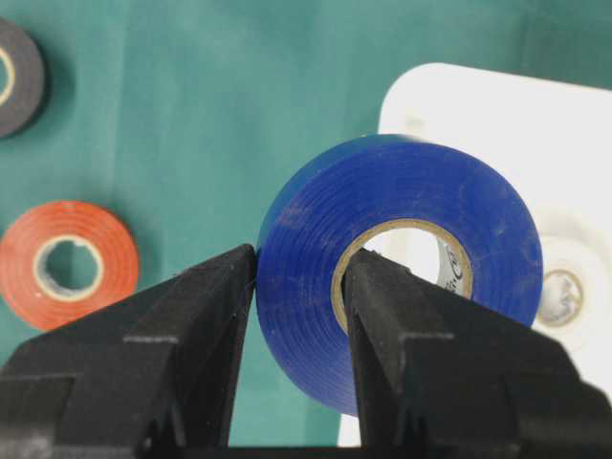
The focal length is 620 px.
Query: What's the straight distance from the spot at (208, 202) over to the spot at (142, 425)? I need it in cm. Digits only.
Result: 28.6
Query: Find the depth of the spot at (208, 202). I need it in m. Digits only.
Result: 0.358
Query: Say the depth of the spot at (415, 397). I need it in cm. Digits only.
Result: 8.4
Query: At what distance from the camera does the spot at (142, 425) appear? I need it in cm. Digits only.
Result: 7.8
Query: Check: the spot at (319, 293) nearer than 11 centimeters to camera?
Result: No.
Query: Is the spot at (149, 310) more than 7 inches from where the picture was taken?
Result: No.
